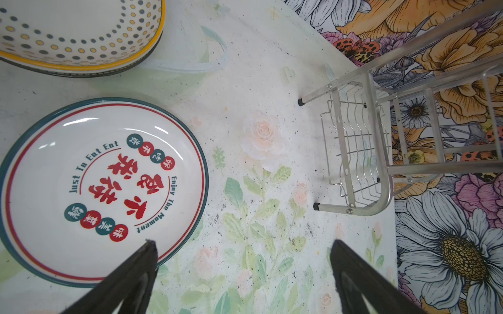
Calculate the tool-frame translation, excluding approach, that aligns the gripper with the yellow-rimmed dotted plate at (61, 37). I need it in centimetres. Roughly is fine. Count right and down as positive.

-19, -10

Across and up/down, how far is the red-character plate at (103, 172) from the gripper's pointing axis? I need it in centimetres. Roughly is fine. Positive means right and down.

-17, 3

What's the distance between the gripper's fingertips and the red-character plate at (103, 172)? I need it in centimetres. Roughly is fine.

20

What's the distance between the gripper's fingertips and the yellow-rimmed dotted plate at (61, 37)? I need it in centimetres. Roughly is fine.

27

